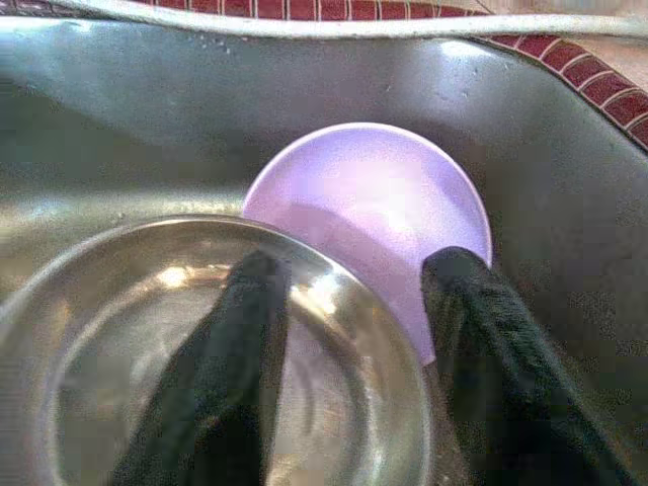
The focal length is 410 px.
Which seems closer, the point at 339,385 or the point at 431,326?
the point at 431,326

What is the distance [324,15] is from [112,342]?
215 mm

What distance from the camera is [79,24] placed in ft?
0.771

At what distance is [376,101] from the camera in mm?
272

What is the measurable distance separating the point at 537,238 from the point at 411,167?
8.8 centimetres

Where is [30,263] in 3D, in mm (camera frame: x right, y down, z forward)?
(-211, 19, 291)

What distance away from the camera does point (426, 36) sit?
0.801 ft

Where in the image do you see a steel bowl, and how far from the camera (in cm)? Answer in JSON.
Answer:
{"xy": [133, 335], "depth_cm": 16.2}

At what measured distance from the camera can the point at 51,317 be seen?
0.146 m

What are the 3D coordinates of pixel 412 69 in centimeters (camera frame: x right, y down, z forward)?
(5.7, -10.7, 25.7)

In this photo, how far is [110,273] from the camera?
0.160 metres

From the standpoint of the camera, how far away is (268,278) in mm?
82

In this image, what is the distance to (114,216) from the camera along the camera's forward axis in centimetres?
32.2

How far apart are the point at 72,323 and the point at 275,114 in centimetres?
18.7

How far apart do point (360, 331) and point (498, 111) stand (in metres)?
0.175

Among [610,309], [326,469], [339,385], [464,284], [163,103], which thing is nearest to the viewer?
[464,284]

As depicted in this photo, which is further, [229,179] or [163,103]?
[229,179]

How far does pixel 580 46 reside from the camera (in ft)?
0.780
